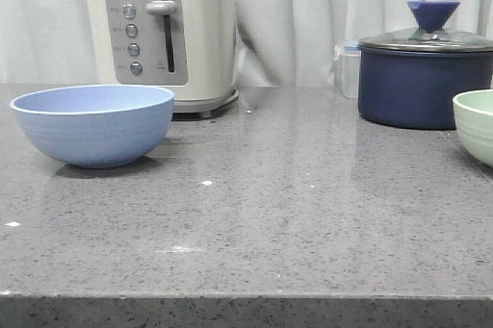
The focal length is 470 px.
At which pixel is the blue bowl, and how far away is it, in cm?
(90, 126), 37.1 cm
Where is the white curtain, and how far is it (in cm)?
(285, 37), 83.7 cm
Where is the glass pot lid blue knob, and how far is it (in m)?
(433, 14), 0.551 m
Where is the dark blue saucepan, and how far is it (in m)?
(402, 89), 0.533 m
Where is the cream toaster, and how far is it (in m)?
(180, 42), 0.543 m
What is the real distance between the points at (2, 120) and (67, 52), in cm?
19.5
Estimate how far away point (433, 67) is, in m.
0.517
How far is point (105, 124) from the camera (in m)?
0.374
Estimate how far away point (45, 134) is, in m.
0.374
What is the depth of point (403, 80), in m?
0.530
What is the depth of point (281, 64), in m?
0.854
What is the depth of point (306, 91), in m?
0.831
